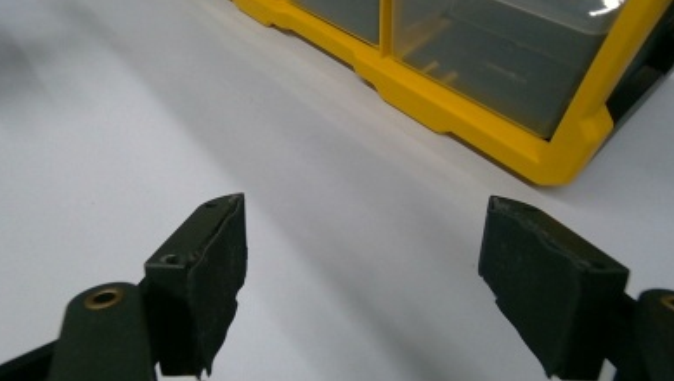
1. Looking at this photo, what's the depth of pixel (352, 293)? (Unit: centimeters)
18.4 centimeters
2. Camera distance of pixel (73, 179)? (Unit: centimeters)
24.6 centimeters
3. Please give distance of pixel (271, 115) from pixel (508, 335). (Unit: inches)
7.7 inches
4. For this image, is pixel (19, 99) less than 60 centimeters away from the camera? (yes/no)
Yes
